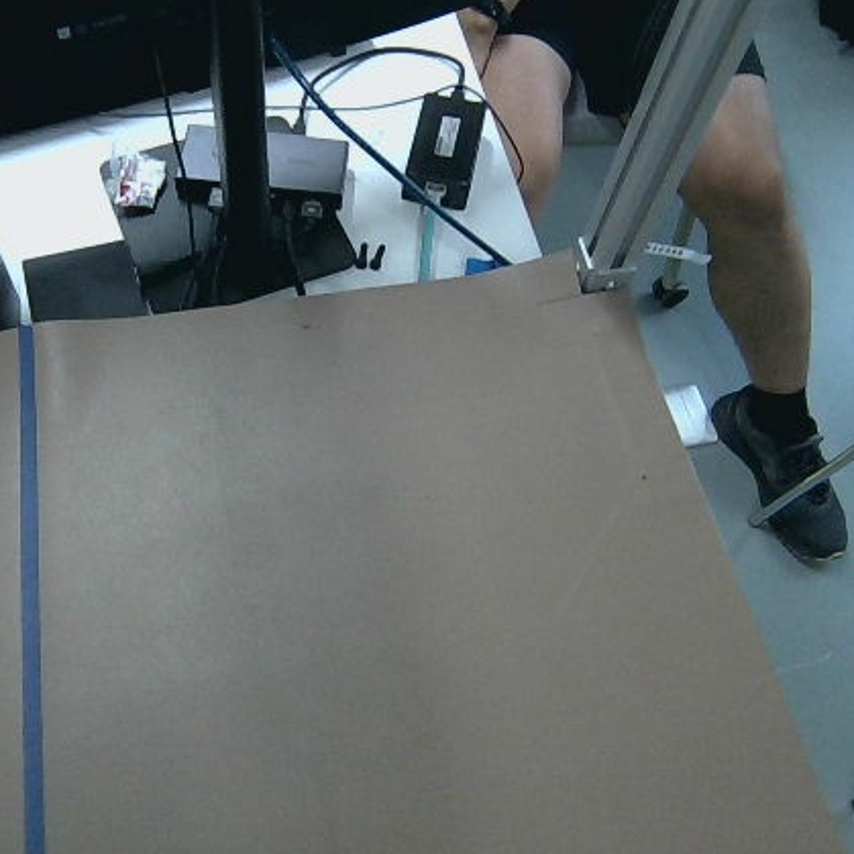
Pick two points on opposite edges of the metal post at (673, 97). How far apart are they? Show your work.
Actual span ≈ 4.1 cm
Opposite edges: (647, 84), (711, 116)
Span in the image = sqrt((711 - 647)^2 + (116 - 84)^2) = 72 px
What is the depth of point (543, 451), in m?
0.581
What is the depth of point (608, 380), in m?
0.607
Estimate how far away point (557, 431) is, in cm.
58.9
